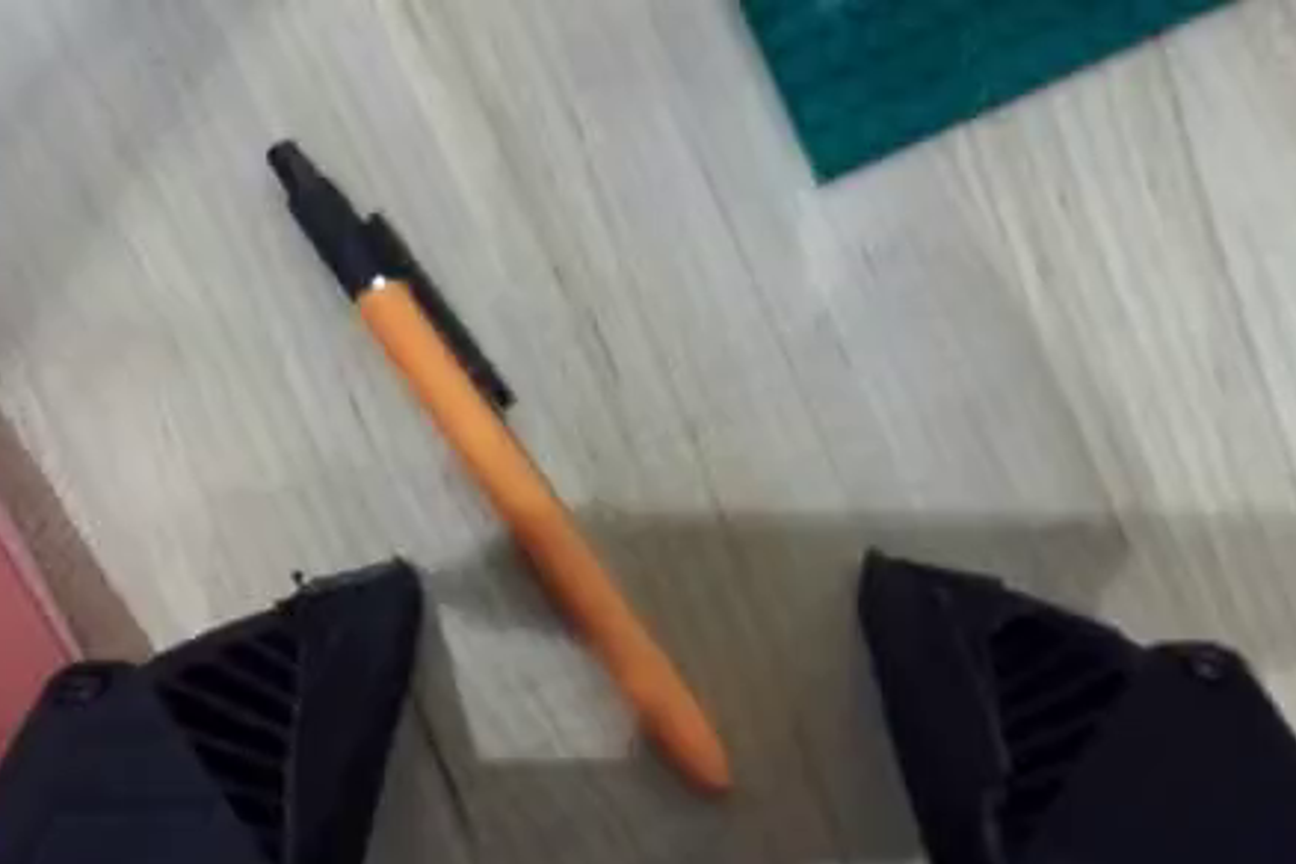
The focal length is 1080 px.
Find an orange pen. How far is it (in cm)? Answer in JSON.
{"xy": [504, 471], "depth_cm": 20.3}
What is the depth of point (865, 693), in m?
0.208
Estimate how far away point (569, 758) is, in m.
0.209
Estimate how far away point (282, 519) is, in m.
0.212
